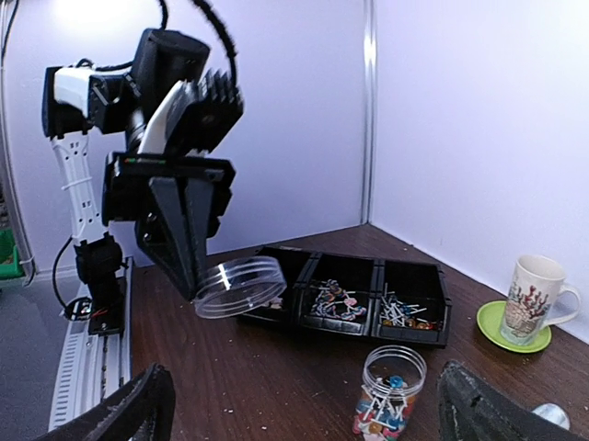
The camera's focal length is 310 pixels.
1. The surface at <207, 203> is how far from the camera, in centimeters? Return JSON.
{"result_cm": 21.1}
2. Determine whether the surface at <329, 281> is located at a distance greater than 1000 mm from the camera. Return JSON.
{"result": false}
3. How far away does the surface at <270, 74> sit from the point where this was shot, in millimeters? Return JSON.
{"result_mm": 756}
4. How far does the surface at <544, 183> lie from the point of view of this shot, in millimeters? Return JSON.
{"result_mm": 472}
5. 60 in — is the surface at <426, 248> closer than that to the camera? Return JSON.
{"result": true}
